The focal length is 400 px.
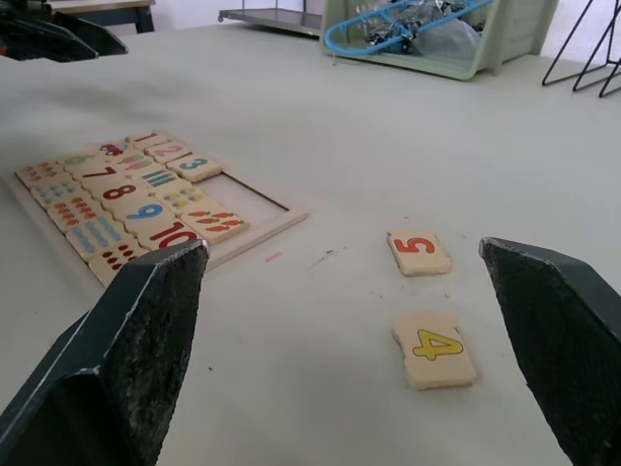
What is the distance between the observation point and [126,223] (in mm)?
234

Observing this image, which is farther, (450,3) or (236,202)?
(450,3)

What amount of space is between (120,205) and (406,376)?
0.656 feet

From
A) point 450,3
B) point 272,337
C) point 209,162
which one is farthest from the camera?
point 450,3

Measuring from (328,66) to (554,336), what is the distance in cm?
54.8

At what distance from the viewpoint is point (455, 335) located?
0.558ft

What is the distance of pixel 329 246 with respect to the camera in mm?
226

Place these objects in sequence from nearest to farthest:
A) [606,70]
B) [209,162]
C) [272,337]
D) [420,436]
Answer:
[420,436]
[272,337]
[209,162]
[606,70]

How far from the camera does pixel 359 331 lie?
6.97 inches

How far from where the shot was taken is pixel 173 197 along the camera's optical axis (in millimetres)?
260

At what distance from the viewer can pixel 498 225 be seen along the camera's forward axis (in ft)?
0.798

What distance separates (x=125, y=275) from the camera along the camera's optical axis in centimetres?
7.2

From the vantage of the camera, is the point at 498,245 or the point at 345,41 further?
the point at 345,41

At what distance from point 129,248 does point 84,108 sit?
0.910 ft

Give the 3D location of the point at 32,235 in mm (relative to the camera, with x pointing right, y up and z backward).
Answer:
(-165, -2, -231)

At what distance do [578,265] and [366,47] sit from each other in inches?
22.96

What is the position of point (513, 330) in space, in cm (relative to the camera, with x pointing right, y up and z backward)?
(4.6, -2.2, -9.0)

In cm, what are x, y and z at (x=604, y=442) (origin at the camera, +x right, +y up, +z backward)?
(4.6, -3.3, -6.3)

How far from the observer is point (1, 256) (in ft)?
0.710

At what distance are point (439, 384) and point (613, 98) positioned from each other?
18.43 inches

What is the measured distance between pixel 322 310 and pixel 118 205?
15.4cm

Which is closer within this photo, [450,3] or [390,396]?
[390,396]

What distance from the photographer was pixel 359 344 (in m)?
0.171
